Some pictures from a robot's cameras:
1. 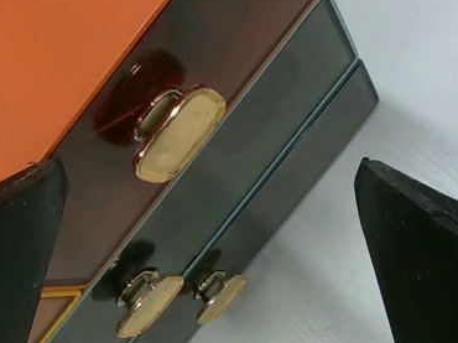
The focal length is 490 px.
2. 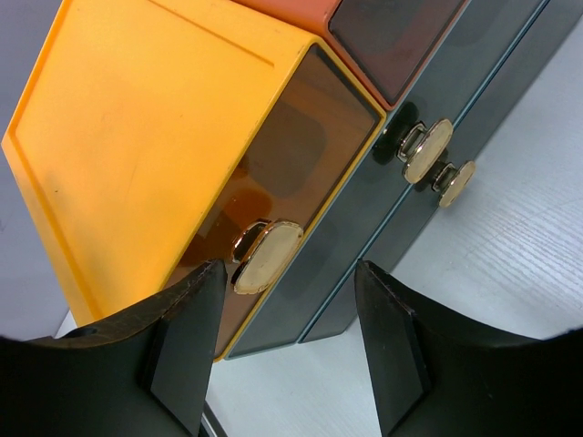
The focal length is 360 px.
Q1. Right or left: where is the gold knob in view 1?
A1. left

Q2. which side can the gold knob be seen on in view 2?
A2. right

